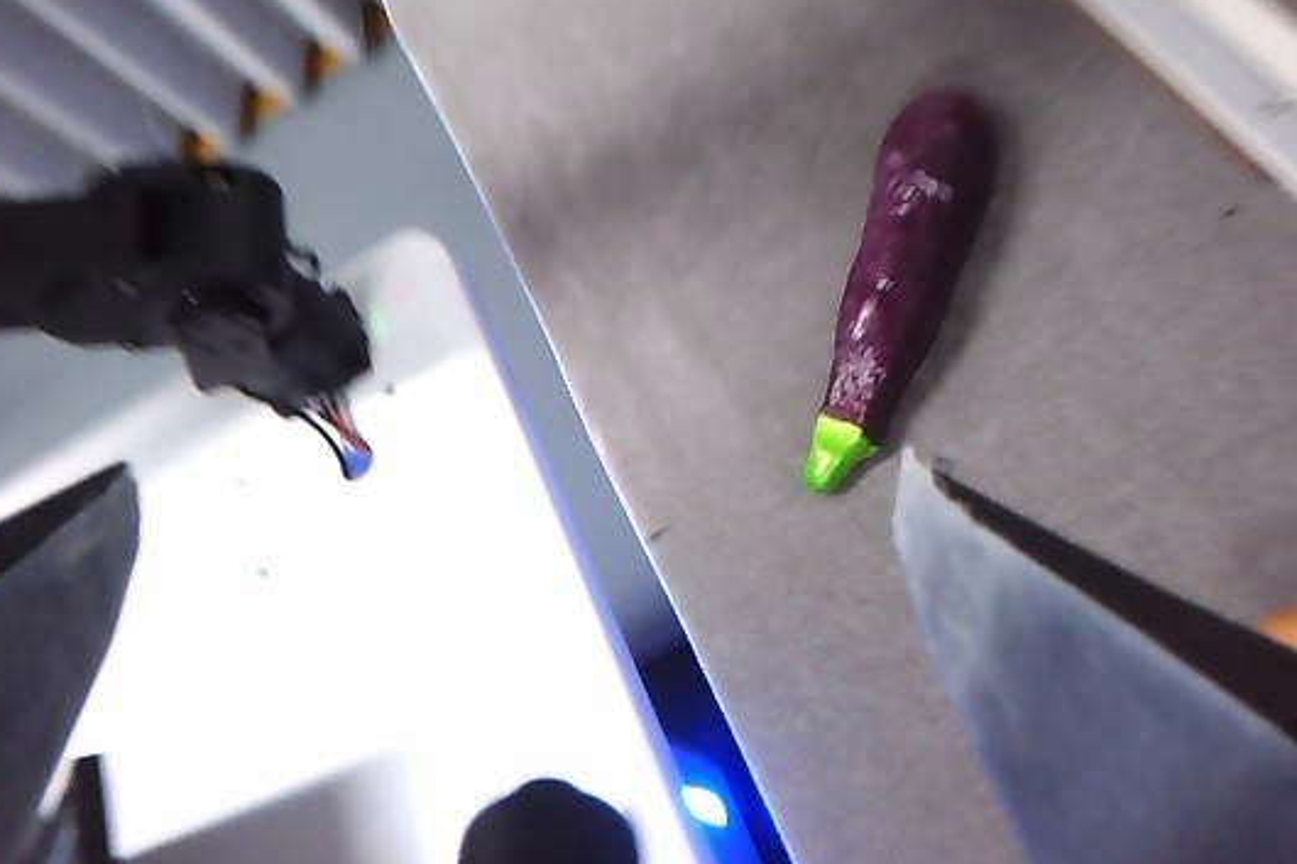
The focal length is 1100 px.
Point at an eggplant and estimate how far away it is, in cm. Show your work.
Pixel: (904, 280)
Edges: (860, 464), (955, 91)
Size in pixels = sqrt((955 - 860)^2 + (464 - 91)^2) = 385 px
Real size: about 15.1 cm
Depth = focal length * real size / size in pixels = 1100 * 15.1 / 385 = 43.1 cm
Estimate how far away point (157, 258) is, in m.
0.428
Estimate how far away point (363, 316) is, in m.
0.564
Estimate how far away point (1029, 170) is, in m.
0.446
